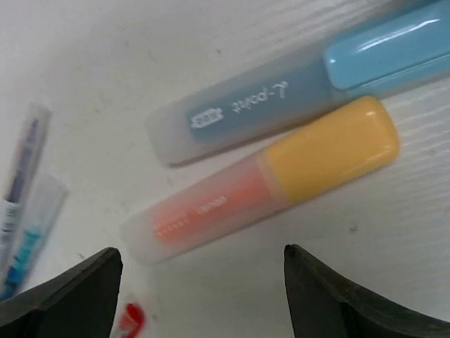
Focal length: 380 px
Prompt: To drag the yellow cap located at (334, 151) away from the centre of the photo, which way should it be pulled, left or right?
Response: right

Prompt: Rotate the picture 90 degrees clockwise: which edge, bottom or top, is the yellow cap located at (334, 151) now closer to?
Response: bottom

